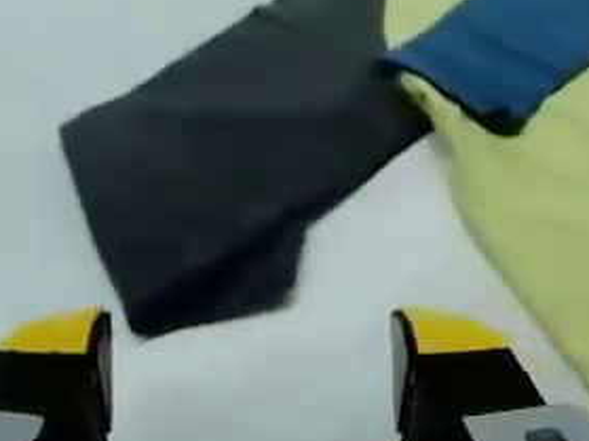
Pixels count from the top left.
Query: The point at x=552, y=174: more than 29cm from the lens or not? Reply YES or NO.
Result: NO.
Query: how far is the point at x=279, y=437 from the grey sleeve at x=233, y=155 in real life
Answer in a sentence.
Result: The distance is about 13cm.
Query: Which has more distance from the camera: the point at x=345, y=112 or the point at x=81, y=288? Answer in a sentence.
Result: The point at x=345, y=112 sits farther back.
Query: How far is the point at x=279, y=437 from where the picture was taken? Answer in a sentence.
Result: The camera is 15cm from the point at x=279, y=437.
